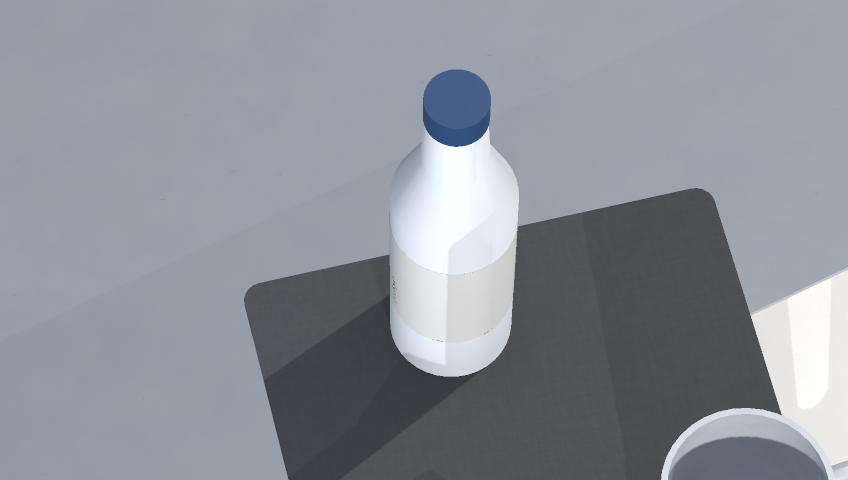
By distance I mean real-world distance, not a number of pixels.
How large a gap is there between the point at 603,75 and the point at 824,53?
0.15 metres

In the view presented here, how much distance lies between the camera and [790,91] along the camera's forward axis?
2696 mm

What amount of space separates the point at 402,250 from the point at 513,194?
6.1cm

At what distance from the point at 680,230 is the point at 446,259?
194 millimetres

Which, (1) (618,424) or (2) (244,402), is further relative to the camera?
(2) (244,402)

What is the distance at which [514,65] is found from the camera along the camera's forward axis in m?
2.70

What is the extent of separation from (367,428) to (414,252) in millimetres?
132

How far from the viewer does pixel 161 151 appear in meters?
2.67

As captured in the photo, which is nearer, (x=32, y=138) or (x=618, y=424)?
(x=618, y=424)

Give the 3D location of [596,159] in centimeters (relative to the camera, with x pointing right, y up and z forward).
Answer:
(11.7, 5.5, 267.2)

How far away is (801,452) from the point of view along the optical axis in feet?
5.98

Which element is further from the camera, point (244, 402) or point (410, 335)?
point (244, 402)

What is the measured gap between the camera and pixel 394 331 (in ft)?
6.34

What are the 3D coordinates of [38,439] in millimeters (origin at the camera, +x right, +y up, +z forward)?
(-252, -130, 2578)

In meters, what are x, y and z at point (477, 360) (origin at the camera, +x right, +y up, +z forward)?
(0.026, -0.059, 1.926)

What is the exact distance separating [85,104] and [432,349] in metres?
0.82

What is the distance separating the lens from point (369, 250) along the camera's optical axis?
2.64 meters

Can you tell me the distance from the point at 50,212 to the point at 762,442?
3.010 ft

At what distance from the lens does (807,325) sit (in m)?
1.95

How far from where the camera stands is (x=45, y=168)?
266.6 cm

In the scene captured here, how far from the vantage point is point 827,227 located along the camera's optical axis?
265.0cm
